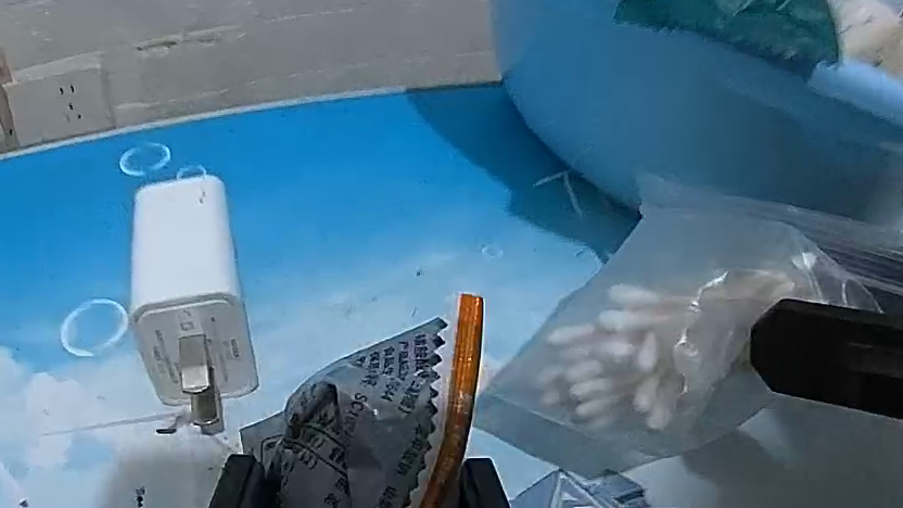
1. Suppose a fan blew on the white charger from the side that faces away from the centre of the picture. Which way would it get pushed, right or left?
right
2. If you covered the half of the photo that does show the white charger, which half would stay visible, right or left?
right
